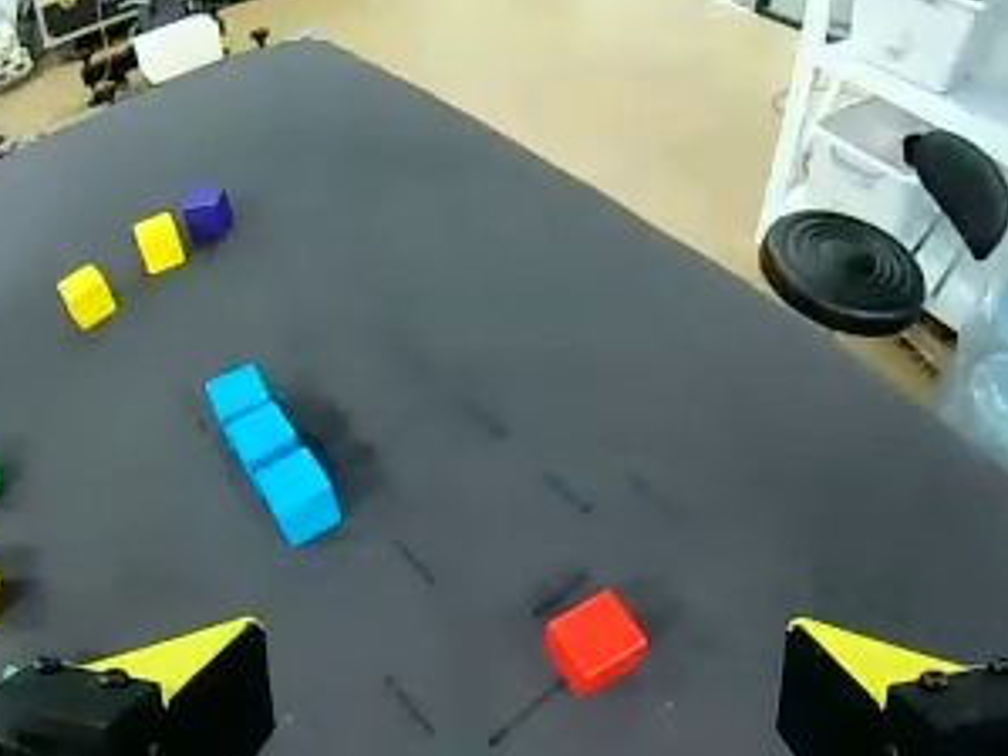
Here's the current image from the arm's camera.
[request] If the red cube at <591, 639> is to end up where the purple cube at <210, 217> is now, must it go right or left in the camera view?
[reply] Left
[request] Pushing the red cube at <591, 639> away from the purple cube at <210, 217>: right or left, camera view?
[reply] Right
[request] Which fits the blank to make this false, farther from or closer to: 'the purple cube at <210, 217> is ___ the camera than the blue cube at <294, 487>'?
[reply] Closer to
